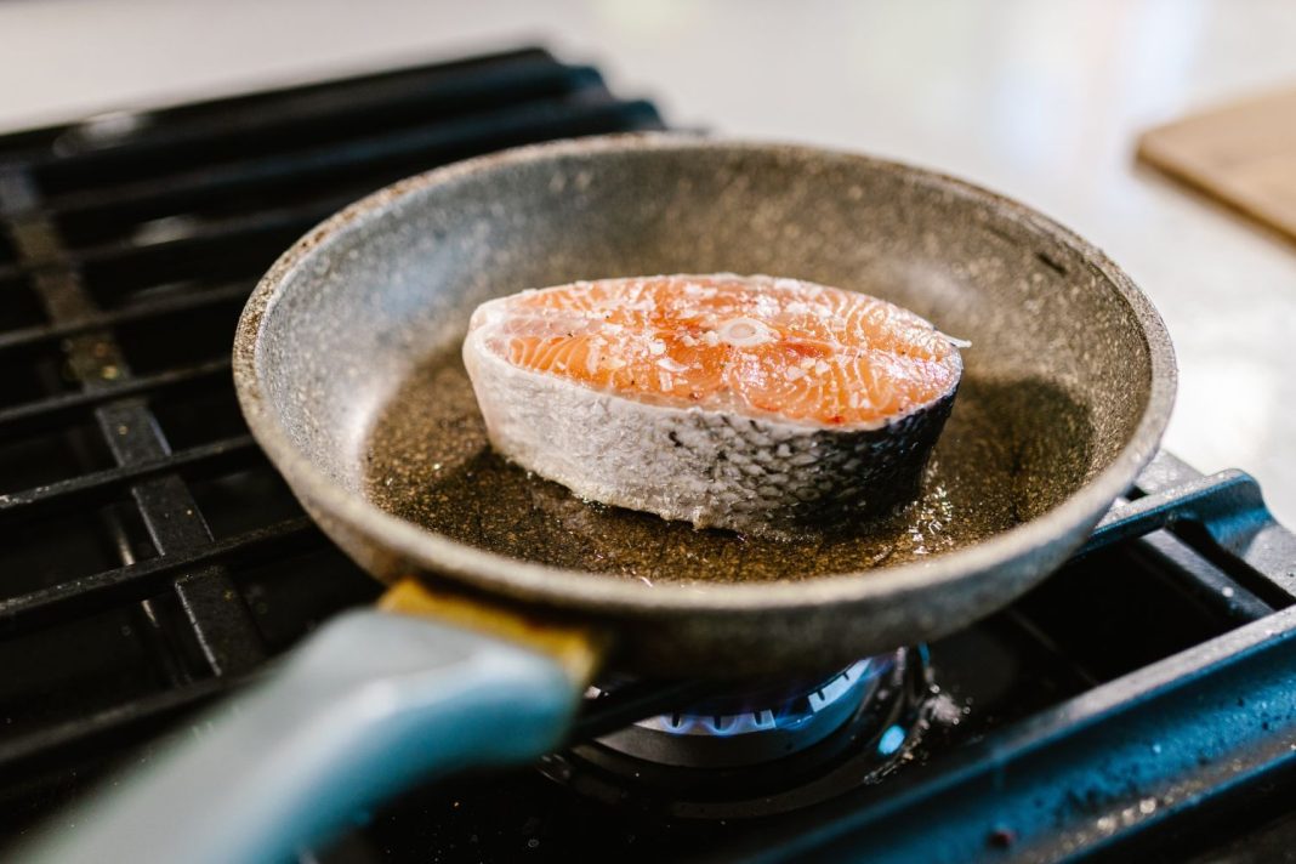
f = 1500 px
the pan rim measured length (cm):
20.2
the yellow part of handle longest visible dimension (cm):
4.9
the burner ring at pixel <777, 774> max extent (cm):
10.1
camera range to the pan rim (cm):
31.7
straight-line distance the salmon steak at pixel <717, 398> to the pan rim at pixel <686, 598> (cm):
10.3
